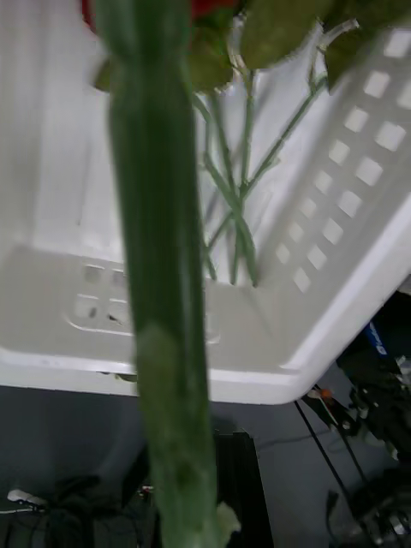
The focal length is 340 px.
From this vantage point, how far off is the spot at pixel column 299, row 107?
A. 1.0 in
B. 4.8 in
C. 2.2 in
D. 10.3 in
D. 10.3 in
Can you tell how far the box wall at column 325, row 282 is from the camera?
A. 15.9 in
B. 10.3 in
B. 10.3 in
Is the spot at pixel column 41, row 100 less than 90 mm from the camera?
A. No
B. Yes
A. No
